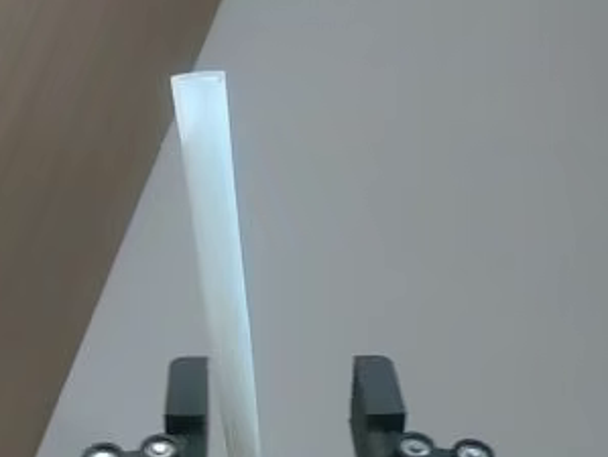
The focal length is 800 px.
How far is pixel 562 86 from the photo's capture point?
0.726 m

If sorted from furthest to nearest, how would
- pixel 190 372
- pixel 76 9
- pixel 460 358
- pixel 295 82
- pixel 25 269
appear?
1. pixel 295 82
2. pixel 460 358
3. pixel 25 269
4. pixel 76 9
5. pixel 190 372

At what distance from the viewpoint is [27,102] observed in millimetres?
533

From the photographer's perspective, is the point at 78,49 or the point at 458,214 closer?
the point at 78,49

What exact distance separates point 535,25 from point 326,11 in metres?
0.200

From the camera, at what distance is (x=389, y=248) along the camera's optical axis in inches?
28.75

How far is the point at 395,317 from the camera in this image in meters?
0.712

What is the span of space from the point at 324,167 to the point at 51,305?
28.0 centimetres

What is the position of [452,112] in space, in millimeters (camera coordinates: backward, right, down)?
(-744, 135, -106)

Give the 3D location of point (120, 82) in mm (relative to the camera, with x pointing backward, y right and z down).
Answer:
(-666, -154, -123)

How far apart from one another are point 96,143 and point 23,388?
219mm

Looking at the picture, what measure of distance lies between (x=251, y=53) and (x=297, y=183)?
14.7cm

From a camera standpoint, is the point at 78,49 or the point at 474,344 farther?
the point at 474,344

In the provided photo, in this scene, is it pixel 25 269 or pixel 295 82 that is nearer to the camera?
pixel 25 269

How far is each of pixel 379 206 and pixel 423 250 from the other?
6.0 centimetres

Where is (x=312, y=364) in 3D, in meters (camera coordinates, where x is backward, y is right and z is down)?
(-0.724, 0.007, 0.123)

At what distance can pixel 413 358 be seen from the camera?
27.39 inches

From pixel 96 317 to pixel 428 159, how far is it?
0.349 m

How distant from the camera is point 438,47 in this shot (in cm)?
76.3

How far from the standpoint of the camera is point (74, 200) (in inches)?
25.58

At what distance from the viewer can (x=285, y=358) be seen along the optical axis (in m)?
0.731

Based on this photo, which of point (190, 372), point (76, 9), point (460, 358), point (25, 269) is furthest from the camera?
point (460, 358)

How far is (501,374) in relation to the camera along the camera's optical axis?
675 mm
